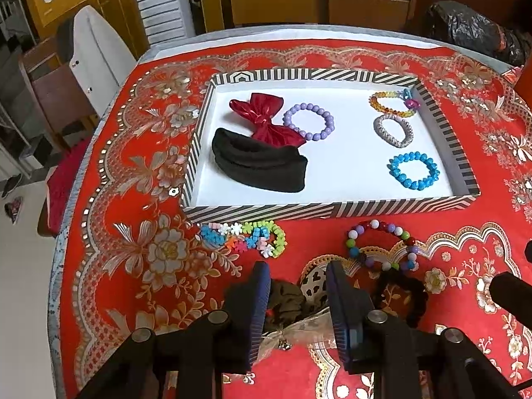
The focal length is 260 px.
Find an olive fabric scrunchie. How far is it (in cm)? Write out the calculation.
Location: (258, 164)
Edge pixels: (212, 151), (304, 174)
Apparent span = √((304 - 212)² + (174 - 151)²) = 95 px
True span ≈ 9.8 cm
Depth = focal length × true span / apparent span = 260 × 9.8 / 95 = 26.8 cm
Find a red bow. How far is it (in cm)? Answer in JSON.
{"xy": [262, 108], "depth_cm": 31.9}
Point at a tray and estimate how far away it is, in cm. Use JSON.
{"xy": [348, 179], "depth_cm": 29.1}
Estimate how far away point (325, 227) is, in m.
0.26
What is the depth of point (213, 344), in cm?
6.5
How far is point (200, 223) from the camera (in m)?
0.26
